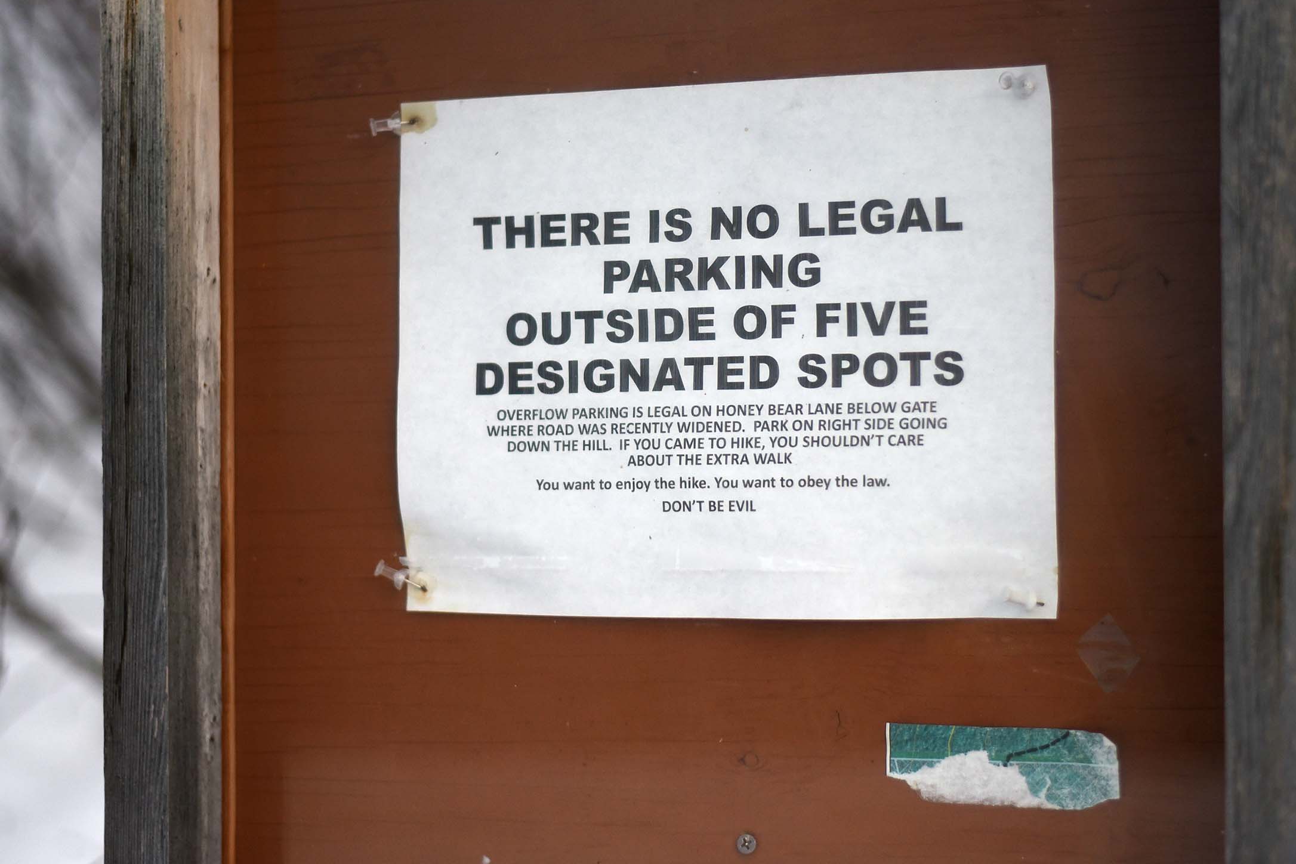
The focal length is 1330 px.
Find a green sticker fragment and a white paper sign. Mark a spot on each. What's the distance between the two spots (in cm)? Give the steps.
Green sticker fragment: at (1003, 764), depth ~ 55.5 cm
White paper sign: at (731, 348), depth ~ 56.8 cm
Difference across the image ~ 20.8 cm
Depth difference = 56.8 - 55.5 = 1.3 cm
Total distance = sqrt(difference across the image**2 + depth difference**2) = sqrt(20.8**2 + 1.3**2) = 20.8 cm
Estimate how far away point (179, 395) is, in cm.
58.3
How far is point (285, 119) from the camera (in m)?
0.613
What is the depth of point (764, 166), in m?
0.575
